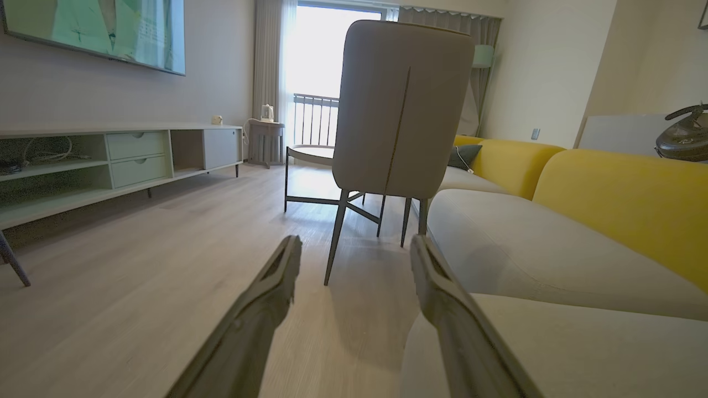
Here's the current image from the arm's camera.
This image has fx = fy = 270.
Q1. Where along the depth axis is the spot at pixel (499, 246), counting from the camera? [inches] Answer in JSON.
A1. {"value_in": 32}

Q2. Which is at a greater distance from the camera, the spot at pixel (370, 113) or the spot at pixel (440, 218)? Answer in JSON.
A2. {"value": "spot at pixel (440, 218)"}

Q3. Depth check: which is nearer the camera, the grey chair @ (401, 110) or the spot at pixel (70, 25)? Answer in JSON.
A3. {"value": "grey chair @ (401, 110)"}

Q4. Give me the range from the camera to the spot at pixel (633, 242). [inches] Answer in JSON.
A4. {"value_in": 37}

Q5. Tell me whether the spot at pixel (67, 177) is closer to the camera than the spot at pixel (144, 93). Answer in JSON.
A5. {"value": true}

